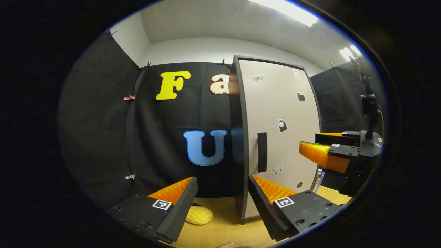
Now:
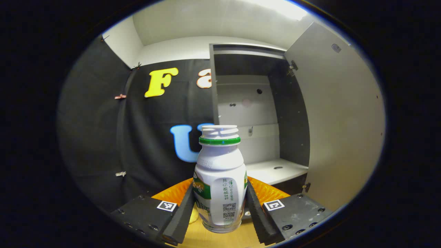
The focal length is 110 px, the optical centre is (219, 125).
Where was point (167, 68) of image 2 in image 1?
[179, 71]
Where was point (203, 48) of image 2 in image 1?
[215, 51]
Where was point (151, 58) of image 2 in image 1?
[161, 58]
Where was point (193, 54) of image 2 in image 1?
[205, 57]
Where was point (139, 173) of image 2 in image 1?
[150, 176]
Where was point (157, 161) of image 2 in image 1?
[168, 164]
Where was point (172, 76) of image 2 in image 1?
[184, 79]
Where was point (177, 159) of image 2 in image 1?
[190, 163]
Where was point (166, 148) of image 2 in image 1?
[178, 152]
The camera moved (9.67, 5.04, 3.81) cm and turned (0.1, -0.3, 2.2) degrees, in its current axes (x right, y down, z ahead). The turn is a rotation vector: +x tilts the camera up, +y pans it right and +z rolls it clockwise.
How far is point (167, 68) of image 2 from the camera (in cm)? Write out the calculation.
Same point in image 1: (179, 71)
Lens distortion: too large to triangulate
Estimated depth ≈ 81.5 cm
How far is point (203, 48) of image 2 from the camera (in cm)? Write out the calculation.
Same point in image 1: (215, 51)
Lens distortion: too large to triangulate
Estimated depth ≈ 95.7 cm
